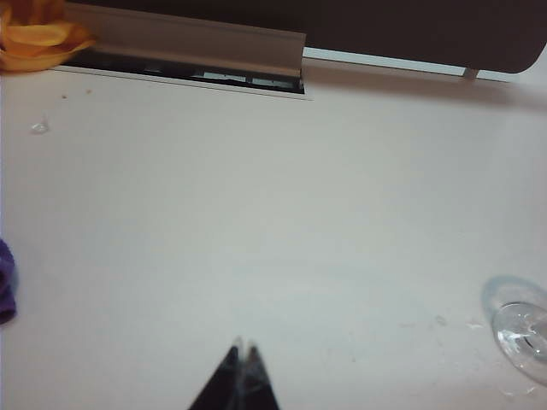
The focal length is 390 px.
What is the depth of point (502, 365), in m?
0.30
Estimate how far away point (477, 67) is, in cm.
69.3
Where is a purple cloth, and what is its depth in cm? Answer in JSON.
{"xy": [5, 283], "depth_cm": 26.7}
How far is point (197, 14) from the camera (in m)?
0.62
